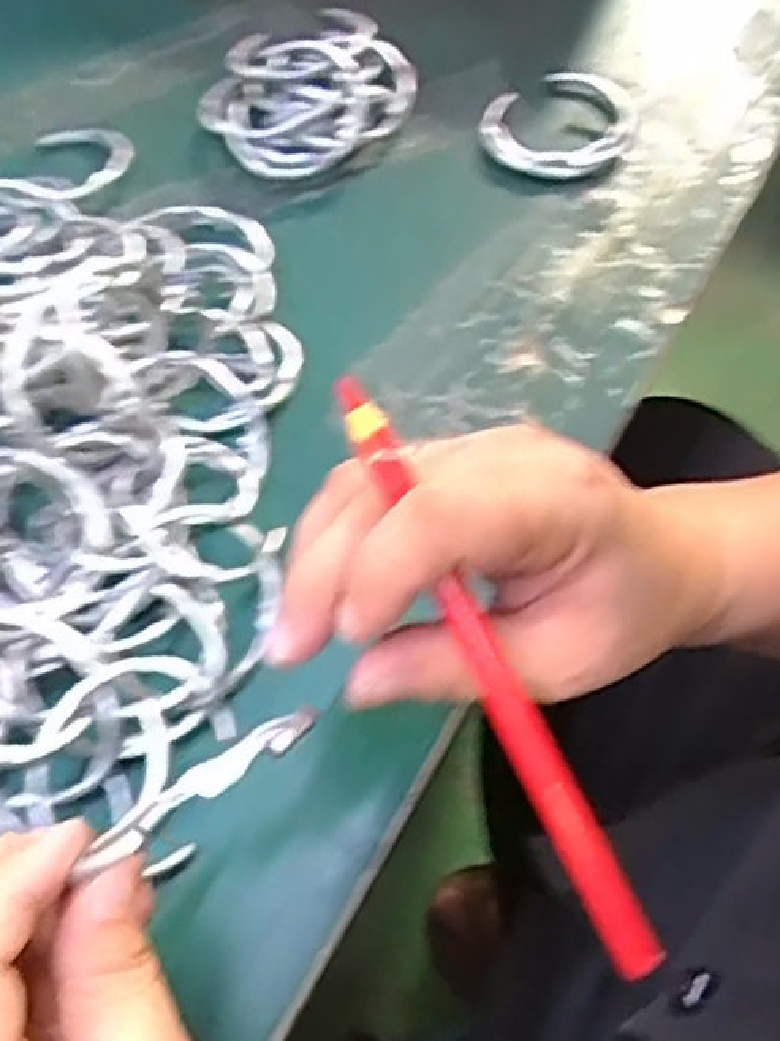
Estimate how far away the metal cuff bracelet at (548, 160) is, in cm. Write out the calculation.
Edge pixels: (478, 127), (635, 127)
Actual span parallel to the image plane ≈ 7.3 cm
Span in pixels = 635 - 478 = 157 px
Focal length ≈ 970 px
Distance from the camera = focal length * actual span / span in pixels = 970 * 7.3 / 157 = 45.1 cm
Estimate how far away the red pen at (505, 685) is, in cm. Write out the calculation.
Edge pixels: (341, 378), (645, 974)
Actual span parallel to the image plane ≈ 16.4 cm
Span in pixels = sqrt((645 - 341)^2 + (974 - 378)^2) = 669 px
Distance from the camera = focal length * actual span / span in pixels = 970 * 16.4 / 669 = 23.8 cm
